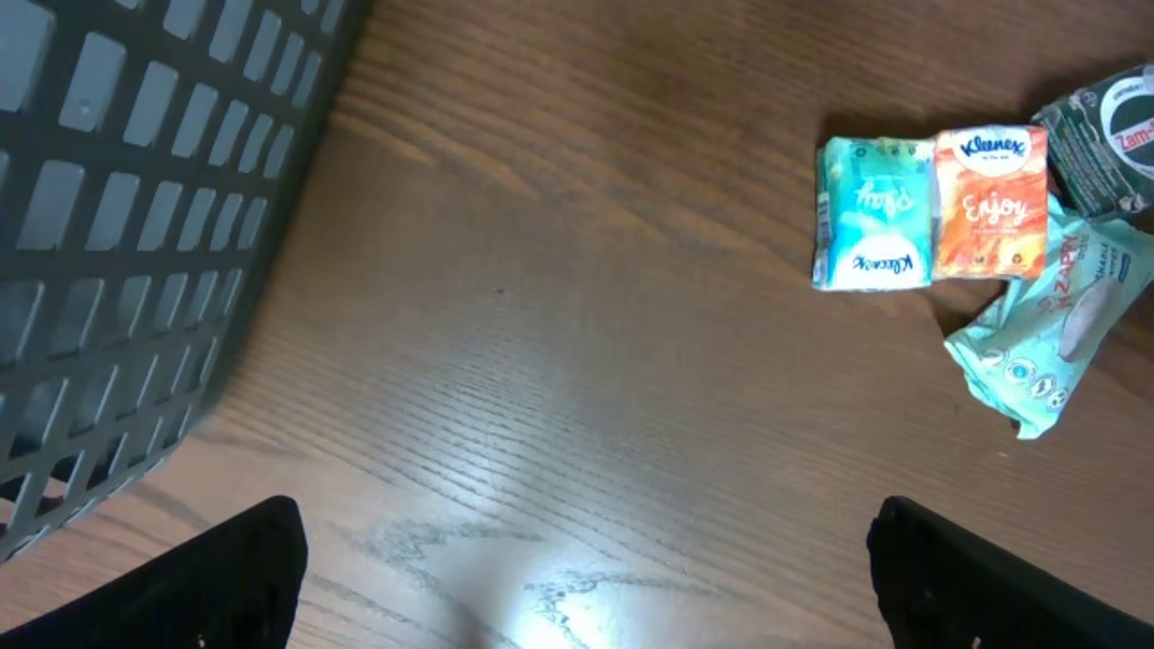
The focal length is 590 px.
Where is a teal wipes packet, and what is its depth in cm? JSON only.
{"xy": [1023, 350], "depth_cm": 28.3}
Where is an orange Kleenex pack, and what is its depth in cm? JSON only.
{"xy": [992, 155], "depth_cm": 28.1}
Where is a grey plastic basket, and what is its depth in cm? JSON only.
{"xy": [166, 92], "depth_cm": 18.3}
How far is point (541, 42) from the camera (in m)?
0.313
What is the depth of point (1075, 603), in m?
0.061
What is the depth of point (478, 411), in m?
0.333
